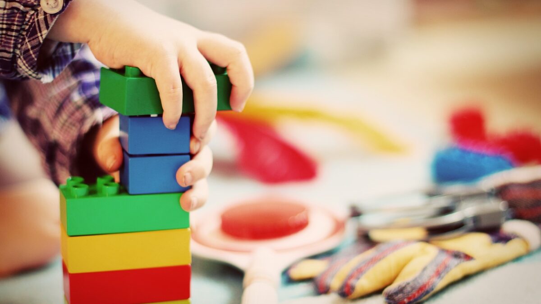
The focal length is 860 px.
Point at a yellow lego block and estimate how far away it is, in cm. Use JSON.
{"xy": [125, 250], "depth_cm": 43.5}
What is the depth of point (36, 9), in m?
0.442
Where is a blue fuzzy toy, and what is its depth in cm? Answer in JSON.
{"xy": [466, 165], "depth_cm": 65.1}
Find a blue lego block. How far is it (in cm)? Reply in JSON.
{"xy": [154, 136], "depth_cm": 42.9}
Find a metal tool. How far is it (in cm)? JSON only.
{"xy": [436, 214], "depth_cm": 55.9}
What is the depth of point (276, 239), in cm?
54.0
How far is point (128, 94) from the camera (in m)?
0.418
